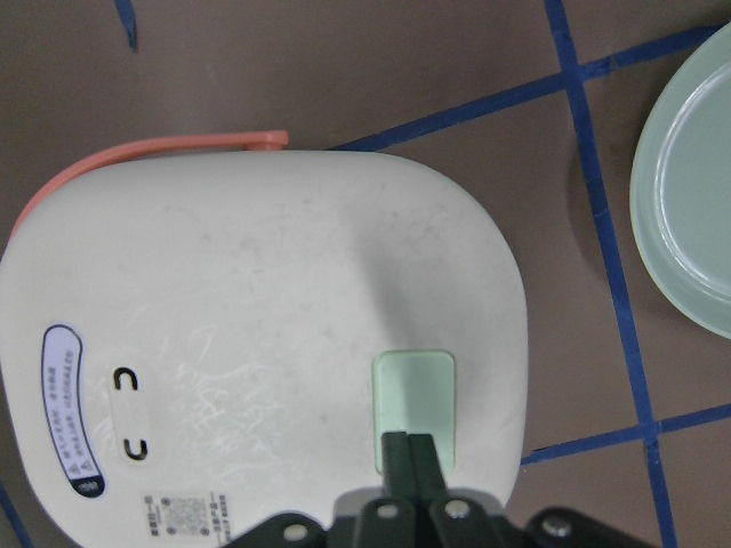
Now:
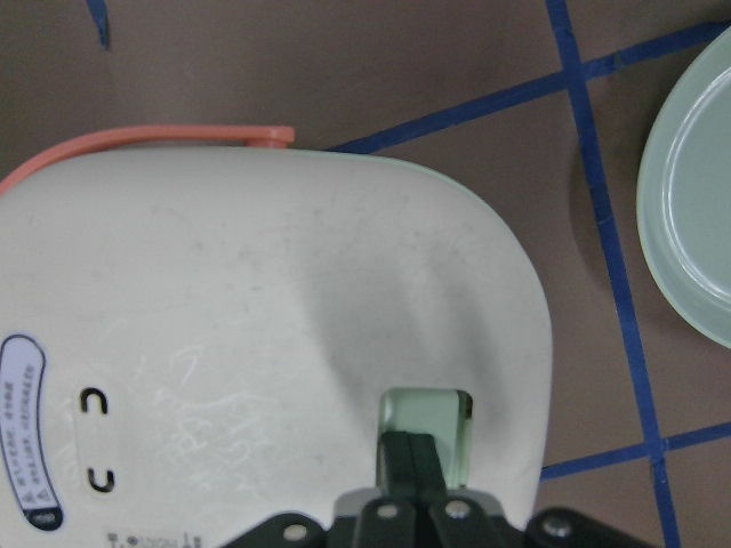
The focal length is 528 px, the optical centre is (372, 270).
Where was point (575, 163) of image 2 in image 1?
[572, 160]
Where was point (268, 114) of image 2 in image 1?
[284, 113]
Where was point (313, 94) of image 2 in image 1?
[326, 94]
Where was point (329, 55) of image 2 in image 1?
[341, 58]
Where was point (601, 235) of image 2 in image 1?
[597, 228]
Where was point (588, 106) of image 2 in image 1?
[585, 106]
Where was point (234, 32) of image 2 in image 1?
[253, 36]
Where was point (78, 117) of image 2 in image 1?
[107, 115]
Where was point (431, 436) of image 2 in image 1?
moved
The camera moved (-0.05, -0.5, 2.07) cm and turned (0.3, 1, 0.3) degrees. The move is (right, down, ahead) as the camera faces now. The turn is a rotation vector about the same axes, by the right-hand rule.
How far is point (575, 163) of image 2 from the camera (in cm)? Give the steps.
Same point in image 1: (572, 160)
Lens distortion: small
Corrected for the turn = (572, 160) rotated by (-0.3, -1, -0.3) degrees = (561, 163)
Shift in x = 561 - 575 = -14 px
Pixels from centre = 561 - 372 = 189 px
Depth = (focal length * move right - pixels from centre * move ahead) / shift = (528 * (-0.05) - 189 * 2.07) / (-14) = (-26.4 - 391.23) / (-14) = -417.63 / (-14) = 29.8 cm
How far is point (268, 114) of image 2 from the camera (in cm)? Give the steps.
Same point in image 1: (284, 113)
Lens distortion: small
Corrected for the turn = (284, 113) rotated by (-0.3, -1, -0.3) degrees = (274, 116)
Shift in x = 274 - 268 = 6 px, too small to triangulate
Estimated depth ≈ 31.0 cm
